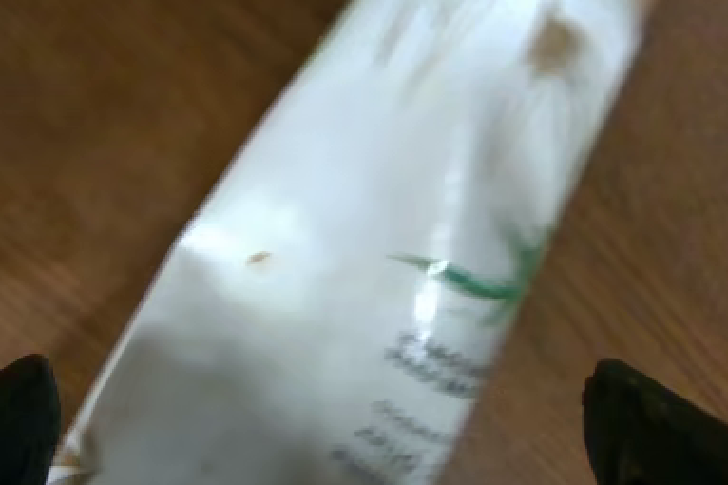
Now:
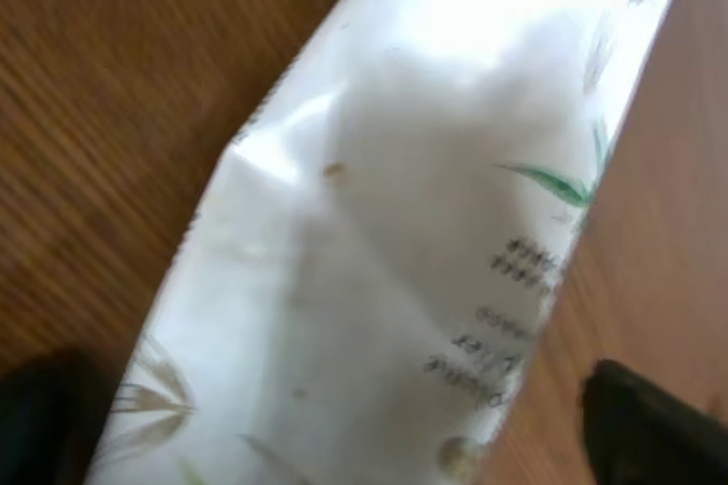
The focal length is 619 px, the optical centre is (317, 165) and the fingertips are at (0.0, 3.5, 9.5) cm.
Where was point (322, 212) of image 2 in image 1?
[246, 297]
